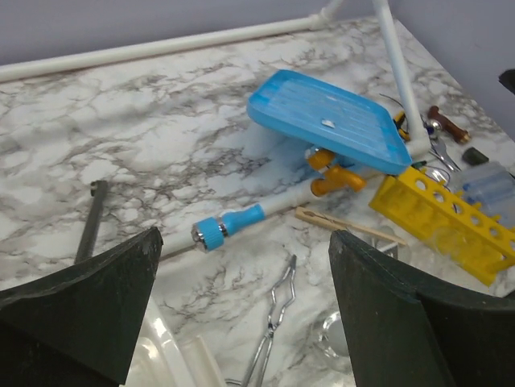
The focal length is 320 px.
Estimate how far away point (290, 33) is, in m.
0.757
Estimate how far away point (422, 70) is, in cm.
77.3
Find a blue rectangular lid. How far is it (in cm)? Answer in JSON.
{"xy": [294, 104], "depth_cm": 51.0}
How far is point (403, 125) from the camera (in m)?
0.663
